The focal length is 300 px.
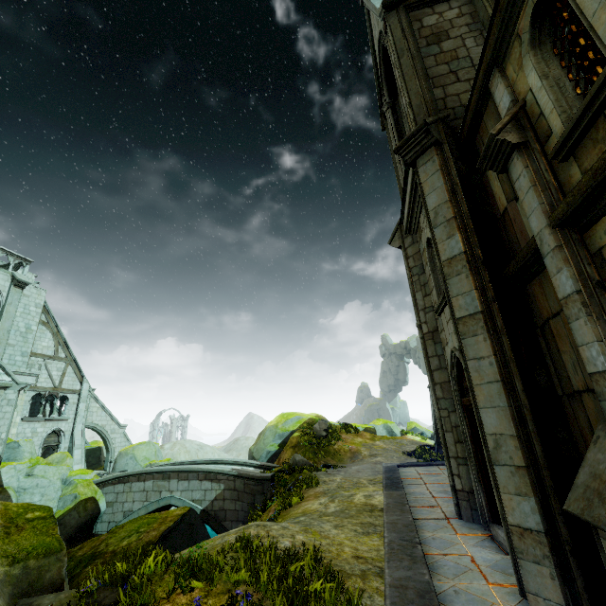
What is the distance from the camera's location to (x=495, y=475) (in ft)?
16.1

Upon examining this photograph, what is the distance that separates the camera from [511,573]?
5012 mm

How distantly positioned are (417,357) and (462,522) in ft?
217

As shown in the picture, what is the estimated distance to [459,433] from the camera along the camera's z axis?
795 centimetres

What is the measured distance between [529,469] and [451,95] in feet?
27.5

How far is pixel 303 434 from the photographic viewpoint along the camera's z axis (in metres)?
21.2

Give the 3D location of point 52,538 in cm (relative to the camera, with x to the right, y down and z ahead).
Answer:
(-508, 477, 615)

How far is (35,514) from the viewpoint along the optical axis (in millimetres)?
6781

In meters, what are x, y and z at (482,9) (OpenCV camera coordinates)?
(4.82, -7.87, 8.13)

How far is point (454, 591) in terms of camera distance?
462 centimetres

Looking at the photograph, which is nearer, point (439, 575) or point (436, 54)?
point (439, 575)

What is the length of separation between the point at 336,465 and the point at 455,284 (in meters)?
15.7

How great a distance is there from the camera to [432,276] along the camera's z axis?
8562 millimetres

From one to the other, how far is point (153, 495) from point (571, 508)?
65.6 ft

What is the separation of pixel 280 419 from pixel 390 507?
17163 mm

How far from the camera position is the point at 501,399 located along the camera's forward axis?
4.86m

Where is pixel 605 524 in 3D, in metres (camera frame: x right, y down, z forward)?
(2.95, 2.16, 2.96)

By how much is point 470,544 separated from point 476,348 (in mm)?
4307

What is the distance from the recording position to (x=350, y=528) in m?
7.64

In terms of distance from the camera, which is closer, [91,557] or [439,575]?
[439,575]

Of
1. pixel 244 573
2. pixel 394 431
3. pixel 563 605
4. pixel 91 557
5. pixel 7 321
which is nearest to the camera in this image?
pixel 563 605

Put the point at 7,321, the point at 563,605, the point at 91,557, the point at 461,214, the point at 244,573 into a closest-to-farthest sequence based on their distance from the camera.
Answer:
the point at 563,605
the point at 244,573
the point at 461,214
the point at 91,557
the point at 7,321

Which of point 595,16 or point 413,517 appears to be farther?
point 413,517
